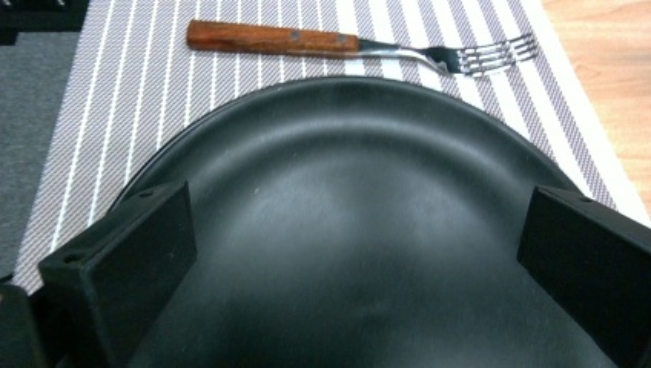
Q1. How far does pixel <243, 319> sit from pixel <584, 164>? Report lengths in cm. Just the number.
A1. 19.5

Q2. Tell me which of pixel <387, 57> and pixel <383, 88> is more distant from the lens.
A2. pixel <387, 57>

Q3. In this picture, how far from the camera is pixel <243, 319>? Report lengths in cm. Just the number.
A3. 13.2

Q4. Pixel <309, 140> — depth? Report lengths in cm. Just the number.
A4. 16.2

